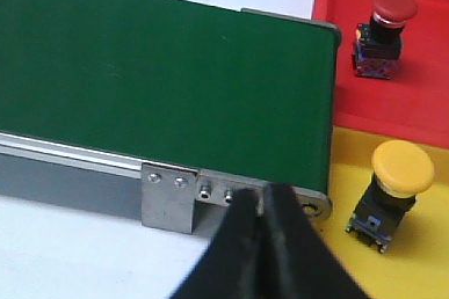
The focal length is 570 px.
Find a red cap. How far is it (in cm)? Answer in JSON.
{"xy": [395, 7], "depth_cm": 45.4}
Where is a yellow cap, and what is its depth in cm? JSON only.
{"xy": [402, 165], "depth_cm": 34.4}
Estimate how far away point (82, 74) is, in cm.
37.0
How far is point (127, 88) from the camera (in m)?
0.37
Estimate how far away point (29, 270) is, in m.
0.35
